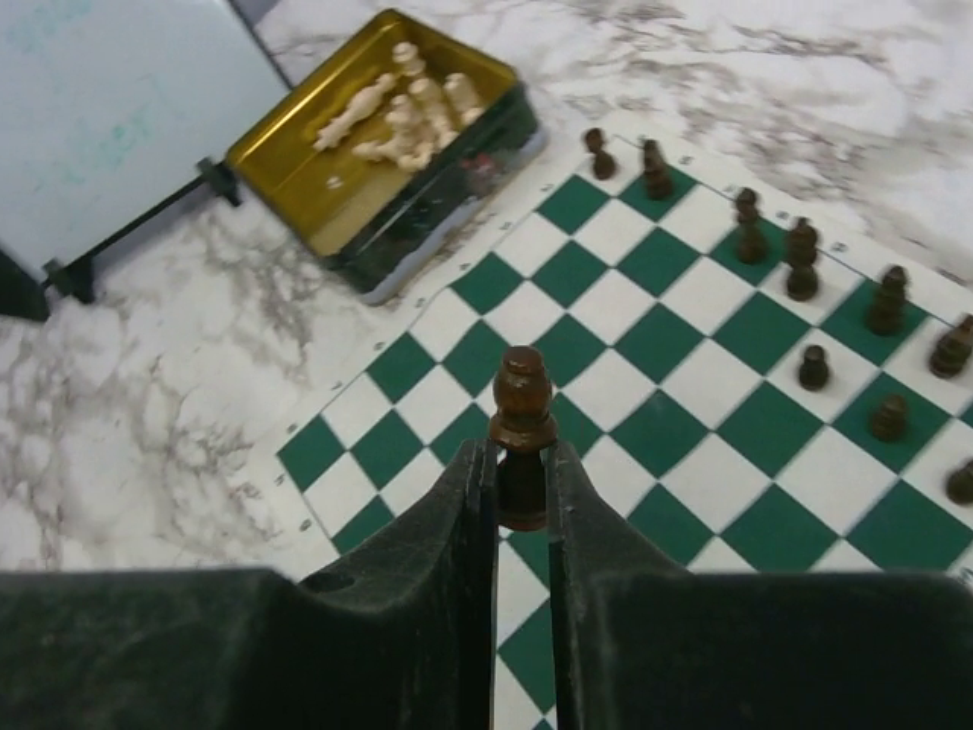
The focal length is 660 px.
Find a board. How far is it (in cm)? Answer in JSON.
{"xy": [739, 463], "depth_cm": 31.1}
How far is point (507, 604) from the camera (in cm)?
31.8
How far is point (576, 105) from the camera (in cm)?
45.8
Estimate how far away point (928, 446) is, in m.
0.29
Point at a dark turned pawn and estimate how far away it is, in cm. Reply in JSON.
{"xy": [523, 426], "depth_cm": 13.8}
